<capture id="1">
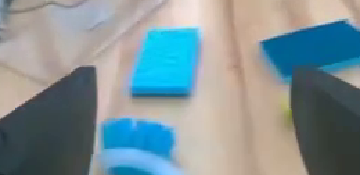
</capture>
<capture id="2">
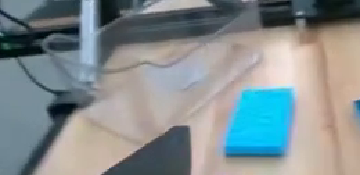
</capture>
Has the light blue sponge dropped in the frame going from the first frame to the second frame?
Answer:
Yes
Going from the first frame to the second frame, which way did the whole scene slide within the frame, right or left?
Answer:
Right
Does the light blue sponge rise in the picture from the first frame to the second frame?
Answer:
No
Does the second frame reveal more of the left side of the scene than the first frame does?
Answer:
Yes
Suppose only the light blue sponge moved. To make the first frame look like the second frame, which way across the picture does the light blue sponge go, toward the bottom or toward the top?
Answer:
Toward the bottom
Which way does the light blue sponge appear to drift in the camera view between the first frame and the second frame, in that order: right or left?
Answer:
Right
